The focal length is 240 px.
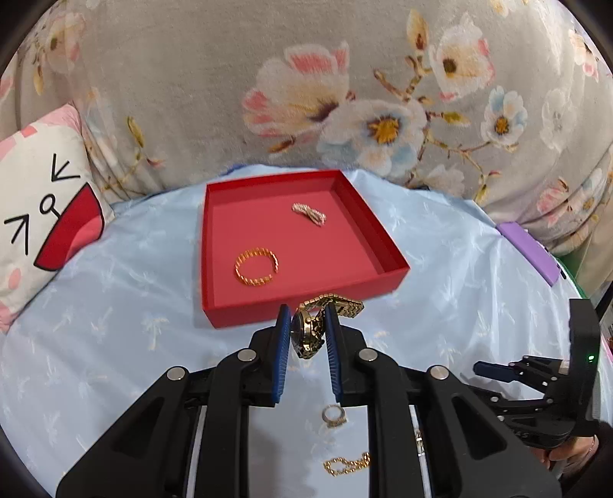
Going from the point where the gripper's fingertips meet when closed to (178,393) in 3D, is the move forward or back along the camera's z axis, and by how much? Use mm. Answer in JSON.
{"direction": "back", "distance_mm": 78}

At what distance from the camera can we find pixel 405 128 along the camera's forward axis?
0.385 metres

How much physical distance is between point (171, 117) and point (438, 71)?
0.487 meters

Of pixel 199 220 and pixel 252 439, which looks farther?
pixel 199 220

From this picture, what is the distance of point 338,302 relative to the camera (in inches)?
5.23

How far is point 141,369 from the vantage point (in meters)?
0.184

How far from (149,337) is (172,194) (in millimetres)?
298

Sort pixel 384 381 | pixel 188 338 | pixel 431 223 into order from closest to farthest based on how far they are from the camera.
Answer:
pixel 384 381 → pixel 188 338 → pixel 431 223

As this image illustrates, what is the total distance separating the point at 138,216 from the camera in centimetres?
35.9

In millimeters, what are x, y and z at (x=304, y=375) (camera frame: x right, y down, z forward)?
(-2, 128, 214)

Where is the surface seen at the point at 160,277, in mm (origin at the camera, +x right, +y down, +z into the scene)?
(-204, 40, 281)

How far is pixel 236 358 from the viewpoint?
0.234 feet

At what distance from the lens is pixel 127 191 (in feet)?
1.337

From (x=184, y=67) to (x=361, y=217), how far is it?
0.390 meters

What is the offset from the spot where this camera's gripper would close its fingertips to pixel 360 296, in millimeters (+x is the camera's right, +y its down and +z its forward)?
(65, 23, 148)

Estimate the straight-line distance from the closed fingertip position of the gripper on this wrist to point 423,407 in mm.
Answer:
85

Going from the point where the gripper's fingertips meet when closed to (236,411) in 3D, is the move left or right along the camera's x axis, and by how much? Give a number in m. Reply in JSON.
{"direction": "left", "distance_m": 0.018}

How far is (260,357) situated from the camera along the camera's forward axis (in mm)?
75

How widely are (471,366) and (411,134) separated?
1.368ft

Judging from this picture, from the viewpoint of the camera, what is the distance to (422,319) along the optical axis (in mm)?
275

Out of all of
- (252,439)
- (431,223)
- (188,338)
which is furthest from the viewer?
(431,223)

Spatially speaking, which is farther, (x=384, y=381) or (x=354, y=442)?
(x=354, y=442)

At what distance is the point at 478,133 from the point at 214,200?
570 mm

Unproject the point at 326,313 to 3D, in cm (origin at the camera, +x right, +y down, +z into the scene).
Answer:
(0.9, 3.1, 10.8)

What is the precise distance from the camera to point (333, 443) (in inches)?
6.26

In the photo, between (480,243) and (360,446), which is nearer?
(360,446)

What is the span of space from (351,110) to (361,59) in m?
0.100
